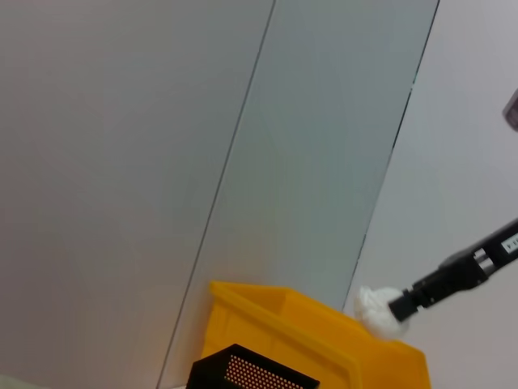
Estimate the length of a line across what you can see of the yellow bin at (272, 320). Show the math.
Actual size: about 22.6 cm
Edges: (211, 312), (426, 372)
Apparent size = sqrt((426 - 211)^2 + (372 - 312)^2) = 223 px
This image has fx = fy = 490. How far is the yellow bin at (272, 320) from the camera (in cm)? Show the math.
Depth = focal length * actual size / apparent size = 490 * 22.6 / 223 = 49.7 cm
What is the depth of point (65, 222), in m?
0.38
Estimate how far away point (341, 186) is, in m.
0.72
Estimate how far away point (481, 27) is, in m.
0.79
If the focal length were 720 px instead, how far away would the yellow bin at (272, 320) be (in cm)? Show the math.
Depth = focal length * actual size / apparent size = 720 * 22.6 / 223 = 73.0 cm
